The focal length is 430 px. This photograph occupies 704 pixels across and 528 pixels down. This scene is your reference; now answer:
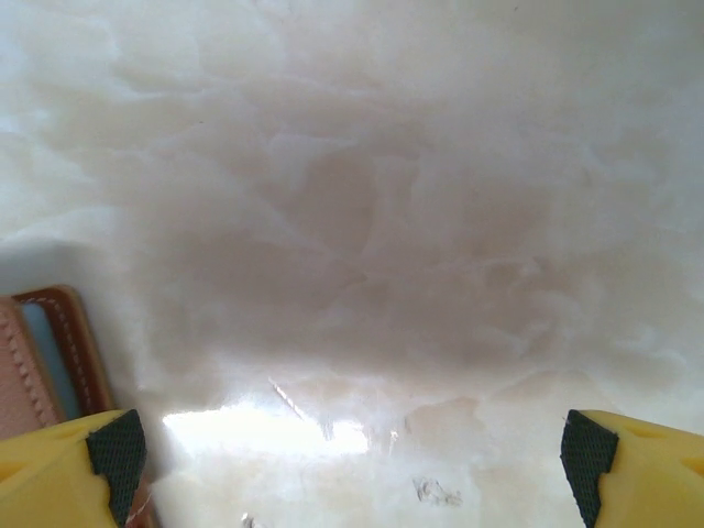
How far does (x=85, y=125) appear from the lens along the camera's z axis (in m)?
0.104

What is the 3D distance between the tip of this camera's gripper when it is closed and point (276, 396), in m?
0.033

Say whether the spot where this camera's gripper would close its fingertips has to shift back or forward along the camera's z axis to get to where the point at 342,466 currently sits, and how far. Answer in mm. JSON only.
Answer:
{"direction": "forward", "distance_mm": 30}

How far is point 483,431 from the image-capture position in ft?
0.409

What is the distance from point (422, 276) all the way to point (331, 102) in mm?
50

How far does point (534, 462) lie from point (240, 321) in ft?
0.312

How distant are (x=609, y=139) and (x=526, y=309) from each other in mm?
50

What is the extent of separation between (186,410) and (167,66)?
89 mm

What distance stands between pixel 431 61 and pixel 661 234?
79 mm

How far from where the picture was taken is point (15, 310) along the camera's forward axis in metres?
0.094

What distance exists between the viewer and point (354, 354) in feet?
0.388

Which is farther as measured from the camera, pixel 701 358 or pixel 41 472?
pixel 701 358

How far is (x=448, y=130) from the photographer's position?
0.362ft

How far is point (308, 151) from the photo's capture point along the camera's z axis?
4.28 inches

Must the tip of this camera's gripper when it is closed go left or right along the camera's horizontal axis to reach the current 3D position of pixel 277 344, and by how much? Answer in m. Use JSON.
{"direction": "left", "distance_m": 0.021}

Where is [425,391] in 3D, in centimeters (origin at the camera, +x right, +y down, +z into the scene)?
(2.0, 3.4, 12.1)

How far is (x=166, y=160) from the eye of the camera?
0.350ft

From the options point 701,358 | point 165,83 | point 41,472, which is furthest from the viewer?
point 701,358

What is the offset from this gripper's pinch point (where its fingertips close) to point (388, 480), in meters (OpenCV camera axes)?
(0.010, 0.026, 0.032)

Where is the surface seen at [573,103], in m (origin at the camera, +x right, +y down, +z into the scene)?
(0.058, -0.043, 0.112)

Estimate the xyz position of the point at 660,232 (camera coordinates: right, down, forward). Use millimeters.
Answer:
(86, -10, 119)

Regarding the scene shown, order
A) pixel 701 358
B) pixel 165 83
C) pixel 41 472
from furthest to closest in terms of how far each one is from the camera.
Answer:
1. pixel 701 358
2. pixel 165 83
3. pixel 41 472

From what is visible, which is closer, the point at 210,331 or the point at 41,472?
the point at 41,472

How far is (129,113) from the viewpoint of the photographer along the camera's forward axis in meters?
0.104

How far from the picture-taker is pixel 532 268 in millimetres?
118

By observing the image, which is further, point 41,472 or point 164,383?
point 164,383

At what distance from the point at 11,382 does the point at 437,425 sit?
0.106 metres
